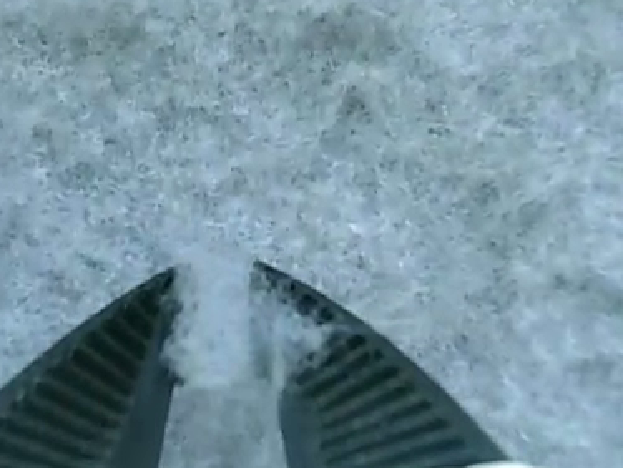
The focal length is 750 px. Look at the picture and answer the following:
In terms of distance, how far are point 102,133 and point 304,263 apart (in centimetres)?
4.4

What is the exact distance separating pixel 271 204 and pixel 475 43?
0.047 metres

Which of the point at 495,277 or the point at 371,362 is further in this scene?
the point at 495,277

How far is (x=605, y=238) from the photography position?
139 mm

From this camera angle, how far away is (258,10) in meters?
0.135

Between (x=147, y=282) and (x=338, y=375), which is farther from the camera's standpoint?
(x=147, y=282)

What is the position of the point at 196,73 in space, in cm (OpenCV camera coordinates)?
(-2.1, -2.9, 13.4)

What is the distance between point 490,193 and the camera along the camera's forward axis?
0.453 ft

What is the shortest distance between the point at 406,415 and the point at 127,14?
0.086 metres

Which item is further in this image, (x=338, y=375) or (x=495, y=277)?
(x=495, y=277)

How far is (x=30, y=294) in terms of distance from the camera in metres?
0.132

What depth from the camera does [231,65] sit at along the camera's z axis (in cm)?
13.5

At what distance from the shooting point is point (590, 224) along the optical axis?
13.9 cm

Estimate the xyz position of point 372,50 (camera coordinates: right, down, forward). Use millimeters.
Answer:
(11, -33, 137)

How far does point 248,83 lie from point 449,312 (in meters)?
0.054

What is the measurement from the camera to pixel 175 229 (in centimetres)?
13.4

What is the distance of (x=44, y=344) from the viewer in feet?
0.436

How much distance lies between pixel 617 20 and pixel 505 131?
0.028m

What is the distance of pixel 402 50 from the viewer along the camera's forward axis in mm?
137

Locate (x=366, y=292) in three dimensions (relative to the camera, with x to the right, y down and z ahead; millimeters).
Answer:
(10, 10, 137)
